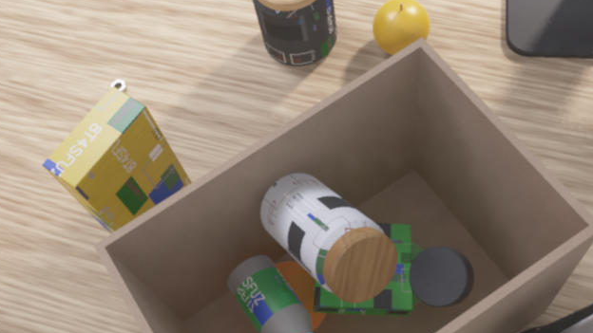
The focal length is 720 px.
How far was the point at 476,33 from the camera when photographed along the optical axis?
83.5 centimetres

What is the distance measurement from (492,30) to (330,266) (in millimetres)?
444

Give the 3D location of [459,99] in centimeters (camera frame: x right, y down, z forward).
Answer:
(12.6, -5.2, 56.3)

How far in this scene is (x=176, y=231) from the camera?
1.881ft

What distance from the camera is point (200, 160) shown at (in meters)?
0.806

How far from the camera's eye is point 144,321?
19.67 inches

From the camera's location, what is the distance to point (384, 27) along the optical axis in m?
0.794

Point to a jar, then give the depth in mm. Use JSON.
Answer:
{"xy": [329, 237], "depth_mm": 518}

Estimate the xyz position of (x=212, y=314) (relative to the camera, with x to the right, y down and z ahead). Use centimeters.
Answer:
(-8.5, 14.9, 72.1)

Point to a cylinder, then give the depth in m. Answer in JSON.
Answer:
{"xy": [441, 277], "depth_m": 0.602}

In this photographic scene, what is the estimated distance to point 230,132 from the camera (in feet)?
2.682

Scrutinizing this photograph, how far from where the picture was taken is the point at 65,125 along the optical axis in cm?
85.0

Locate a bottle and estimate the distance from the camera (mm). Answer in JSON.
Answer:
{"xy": [275, 310], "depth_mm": 588}

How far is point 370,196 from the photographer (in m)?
0.753
